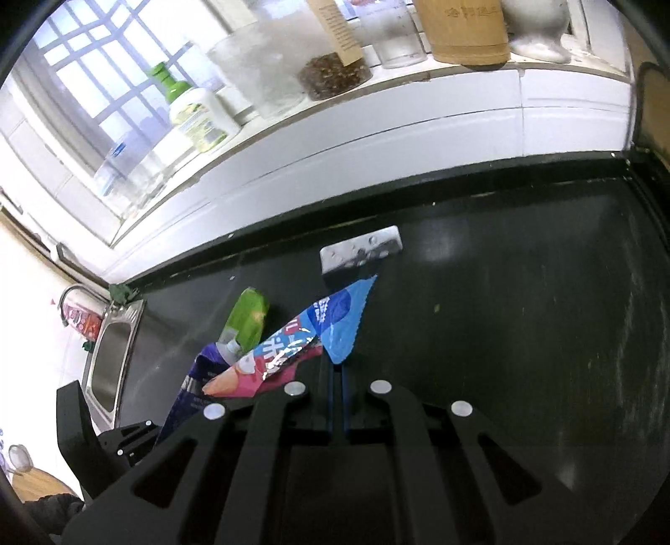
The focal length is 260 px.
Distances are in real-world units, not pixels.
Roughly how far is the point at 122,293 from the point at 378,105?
2.871ft

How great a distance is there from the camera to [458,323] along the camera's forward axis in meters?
0.225

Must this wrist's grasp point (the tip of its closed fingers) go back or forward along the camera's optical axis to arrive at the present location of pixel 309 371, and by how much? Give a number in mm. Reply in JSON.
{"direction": "back", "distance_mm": 38}

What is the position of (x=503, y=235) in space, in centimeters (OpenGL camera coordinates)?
(19.1, 4.6, -24.9)

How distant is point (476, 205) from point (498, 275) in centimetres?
10.6

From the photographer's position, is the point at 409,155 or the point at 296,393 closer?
the point at 296,393

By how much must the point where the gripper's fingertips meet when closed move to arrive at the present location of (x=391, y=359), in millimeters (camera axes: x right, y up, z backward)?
(52, -45, -108)

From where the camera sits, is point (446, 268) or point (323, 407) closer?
point (323, 407)

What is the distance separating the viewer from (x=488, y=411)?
0.169m

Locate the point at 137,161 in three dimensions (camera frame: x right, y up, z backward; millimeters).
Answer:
(-412, 235, -369)

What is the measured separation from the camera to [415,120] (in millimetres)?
241

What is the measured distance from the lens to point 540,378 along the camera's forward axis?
0.160m

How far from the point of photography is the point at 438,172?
0.950ft

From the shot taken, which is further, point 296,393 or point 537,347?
point 537,347

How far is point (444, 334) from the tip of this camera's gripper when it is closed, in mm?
142

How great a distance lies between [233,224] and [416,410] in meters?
0.420

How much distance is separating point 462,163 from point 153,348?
0.652 m

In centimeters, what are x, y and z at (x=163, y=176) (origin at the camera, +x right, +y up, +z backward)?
(-33.5, 19.1, -38.7)

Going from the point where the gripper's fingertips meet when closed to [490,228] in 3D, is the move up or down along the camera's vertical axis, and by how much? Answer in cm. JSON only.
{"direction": "up", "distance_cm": 9.2}

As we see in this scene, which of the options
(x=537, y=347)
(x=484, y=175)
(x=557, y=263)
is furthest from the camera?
(x=484, y=175)

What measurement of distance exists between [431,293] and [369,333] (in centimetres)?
7.8

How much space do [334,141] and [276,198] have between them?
12.8cm

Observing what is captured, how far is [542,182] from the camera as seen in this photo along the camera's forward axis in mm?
250

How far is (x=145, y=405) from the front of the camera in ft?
1.160

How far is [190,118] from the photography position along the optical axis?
0.881ft

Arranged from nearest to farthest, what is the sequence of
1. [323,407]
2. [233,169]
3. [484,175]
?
[323,407]
[484,175]
[233,169]

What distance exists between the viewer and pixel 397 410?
6.8 cm
